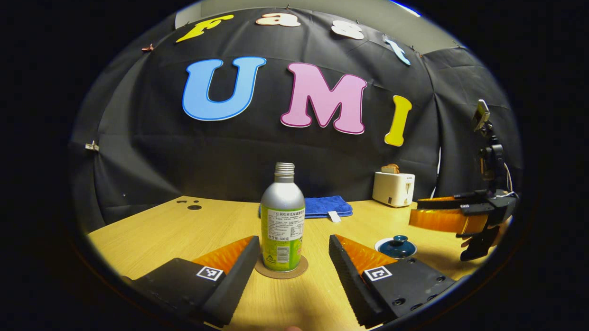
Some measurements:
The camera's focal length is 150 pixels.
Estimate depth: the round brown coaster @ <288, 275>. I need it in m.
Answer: 0.171 meters.
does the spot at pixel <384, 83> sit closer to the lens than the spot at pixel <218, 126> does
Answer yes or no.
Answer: No.
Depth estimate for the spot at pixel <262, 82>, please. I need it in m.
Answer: 0.462 meters.
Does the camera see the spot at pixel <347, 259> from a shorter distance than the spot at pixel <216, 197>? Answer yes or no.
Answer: Yes.
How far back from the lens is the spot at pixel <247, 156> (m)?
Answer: 0.505 meters.
